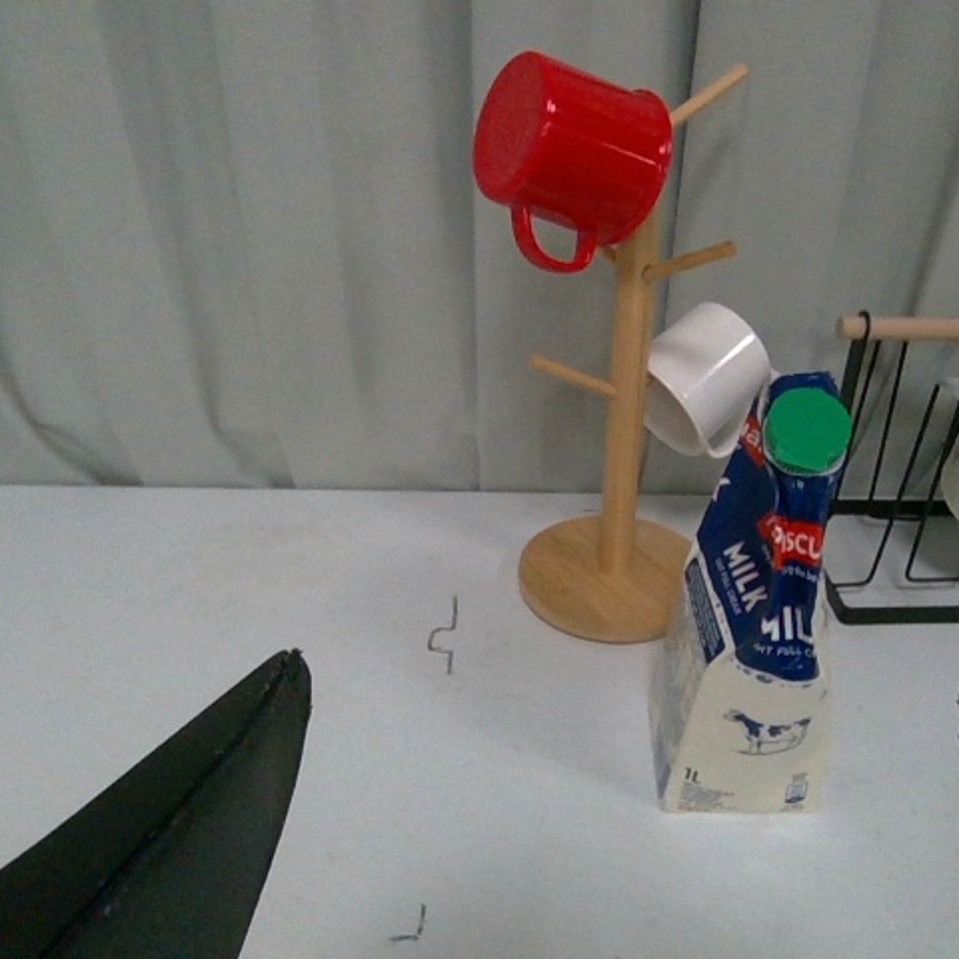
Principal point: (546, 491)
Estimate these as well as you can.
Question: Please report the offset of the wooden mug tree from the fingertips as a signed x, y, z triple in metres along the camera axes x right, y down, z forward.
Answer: (0.024, 0.034, 0.412)

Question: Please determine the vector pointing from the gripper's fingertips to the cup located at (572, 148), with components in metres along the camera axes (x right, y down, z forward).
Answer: (0.002, -0.170, 0.242)

